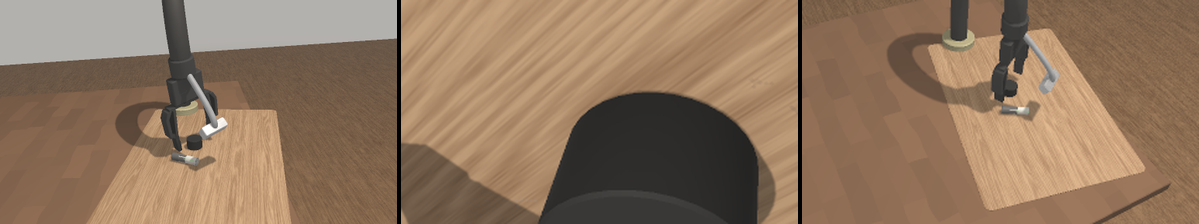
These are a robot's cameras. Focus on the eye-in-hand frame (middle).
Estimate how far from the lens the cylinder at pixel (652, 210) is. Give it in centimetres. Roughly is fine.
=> 9 centimetres
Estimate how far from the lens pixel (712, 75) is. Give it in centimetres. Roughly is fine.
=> 11 centimetres
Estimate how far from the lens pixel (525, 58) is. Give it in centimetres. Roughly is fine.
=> 11 centimetres
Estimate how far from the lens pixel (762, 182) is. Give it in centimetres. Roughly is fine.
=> 12 centimetres
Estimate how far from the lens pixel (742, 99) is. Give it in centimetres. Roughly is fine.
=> 11 centimetres
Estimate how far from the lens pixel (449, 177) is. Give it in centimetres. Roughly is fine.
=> 14 centimetres
